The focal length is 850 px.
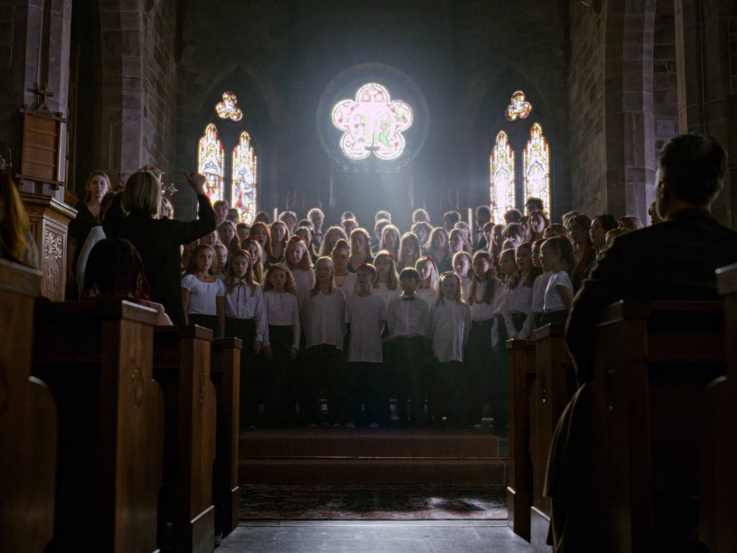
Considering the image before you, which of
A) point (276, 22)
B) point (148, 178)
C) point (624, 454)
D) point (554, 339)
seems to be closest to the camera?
point (624, 454)

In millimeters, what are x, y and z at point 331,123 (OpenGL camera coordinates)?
(-806, 3318, -18520)

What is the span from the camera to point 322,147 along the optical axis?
59.9 feet

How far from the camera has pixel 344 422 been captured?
7599mm

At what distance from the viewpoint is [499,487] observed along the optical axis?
6.23m

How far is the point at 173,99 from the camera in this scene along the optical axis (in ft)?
50.3

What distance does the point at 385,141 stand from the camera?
1872cm

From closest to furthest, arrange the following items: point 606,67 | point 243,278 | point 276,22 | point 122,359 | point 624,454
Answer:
point 624,454 < point 122,359 < point 243,278 < point 606,67 < point 276,22

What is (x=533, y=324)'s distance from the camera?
279 inches

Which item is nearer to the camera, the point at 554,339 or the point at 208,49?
the point at 554,339

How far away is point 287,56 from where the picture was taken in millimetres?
18010

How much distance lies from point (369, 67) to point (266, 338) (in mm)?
12380

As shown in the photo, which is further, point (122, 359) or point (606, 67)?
point (606, 67)

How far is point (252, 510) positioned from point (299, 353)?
267 centimetres

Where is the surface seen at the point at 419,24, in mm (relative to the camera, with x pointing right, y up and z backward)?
(1121, 5495, -18603)

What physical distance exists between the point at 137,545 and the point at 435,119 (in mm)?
15887

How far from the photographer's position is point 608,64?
12.6m

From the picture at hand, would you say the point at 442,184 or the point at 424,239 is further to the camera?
the point at 442,184

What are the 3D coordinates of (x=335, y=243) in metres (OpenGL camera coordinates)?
(-0.35, 0.36, -9.07)

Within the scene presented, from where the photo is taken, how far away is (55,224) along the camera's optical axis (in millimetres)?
7284

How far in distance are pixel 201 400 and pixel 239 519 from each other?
4.17ft

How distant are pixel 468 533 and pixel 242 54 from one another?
1394 centimetres

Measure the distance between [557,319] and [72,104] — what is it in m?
8.80
